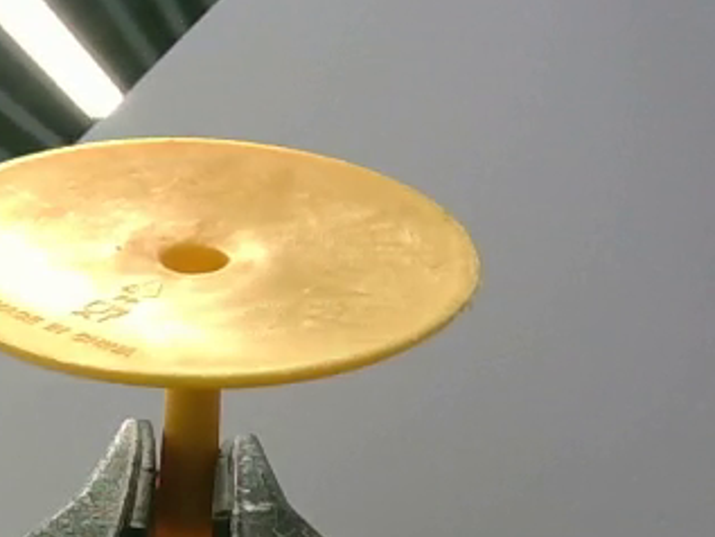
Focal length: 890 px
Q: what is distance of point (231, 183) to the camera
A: 0.14 m
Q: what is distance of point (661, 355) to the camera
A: 0.57 m
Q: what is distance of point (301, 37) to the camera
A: 0.63 m
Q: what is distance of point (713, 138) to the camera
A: 0.59 m
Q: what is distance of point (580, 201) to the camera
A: 0.59 m
